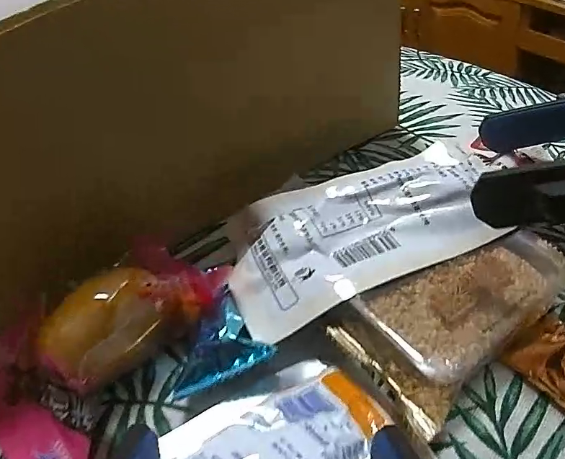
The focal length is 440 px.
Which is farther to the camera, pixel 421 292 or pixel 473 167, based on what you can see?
pixel 473 167

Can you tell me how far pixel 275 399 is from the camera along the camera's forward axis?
0.425 feet

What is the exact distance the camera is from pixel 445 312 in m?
0.140

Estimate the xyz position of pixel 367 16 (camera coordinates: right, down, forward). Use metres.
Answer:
(0.046, -0.119, 0.221)

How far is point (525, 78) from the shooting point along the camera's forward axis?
124.6 cm

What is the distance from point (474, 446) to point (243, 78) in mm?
170

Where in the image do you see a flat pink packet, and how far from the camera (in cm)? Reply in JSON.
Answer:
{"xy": [49, 456], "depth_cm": 12.4}

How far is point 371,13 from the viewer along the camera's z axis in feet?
0.729

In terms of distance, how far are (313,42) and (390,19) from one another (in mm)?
65

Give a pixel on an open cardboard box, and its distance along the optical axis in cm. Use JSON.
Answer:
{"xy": [128, 146], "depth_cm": 16.7}

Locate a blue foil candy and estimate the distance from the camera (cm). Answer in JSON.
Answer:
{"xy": [222, 348], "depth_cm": 13.7}

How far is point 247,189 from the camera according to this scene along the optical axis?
22.4cm

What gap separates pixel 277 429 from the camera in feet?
0.381

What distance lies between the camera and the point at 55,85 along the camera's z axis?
0.133 metres

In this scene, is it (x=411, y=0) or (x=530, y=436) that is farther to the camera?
(x=411, y=0)

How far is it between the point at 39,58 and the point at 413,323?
6.00 inches

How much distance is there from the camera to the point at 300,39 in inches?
7.87

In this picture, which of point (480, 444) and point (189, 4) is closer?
point (480, 444)

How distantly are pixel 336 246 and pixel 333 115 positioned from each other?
10.7cm

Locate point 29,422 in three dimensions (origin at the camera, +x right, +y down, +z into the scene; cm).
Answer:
(-9.7, 6.9, 13.5)
